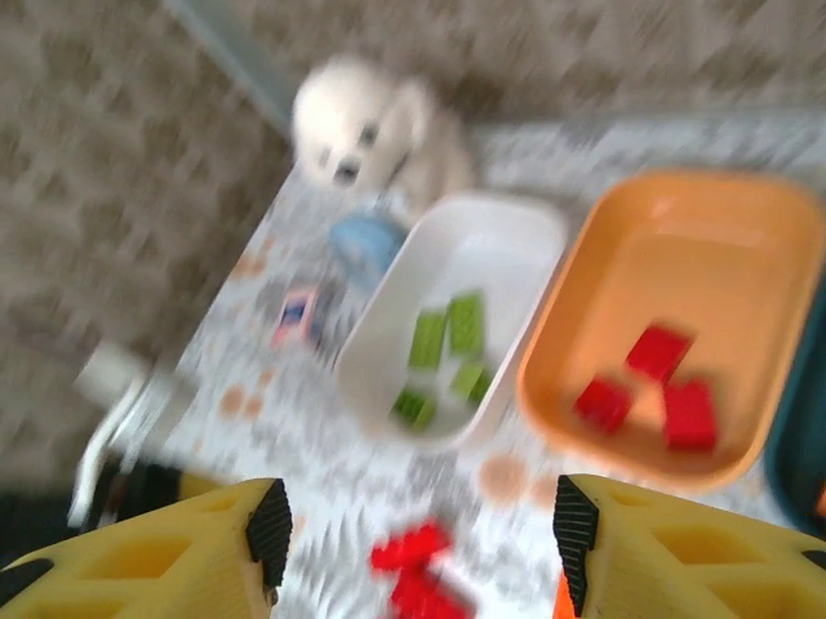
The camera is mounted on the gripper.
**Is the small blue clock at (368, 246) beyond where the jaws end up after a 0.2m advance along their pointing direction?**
Yes.

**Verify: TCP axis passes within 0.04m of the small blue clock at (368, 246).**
No.

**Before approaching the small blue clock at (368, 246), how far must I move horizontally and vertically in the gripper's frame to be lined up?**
0.047m to the left, 0.087m down.

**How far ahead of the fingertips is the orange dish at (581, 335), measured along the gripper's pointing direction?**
0.320m.

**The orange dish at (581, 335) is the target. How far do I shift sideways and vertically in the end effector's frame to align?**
0.146m to the right, 0.136m down.

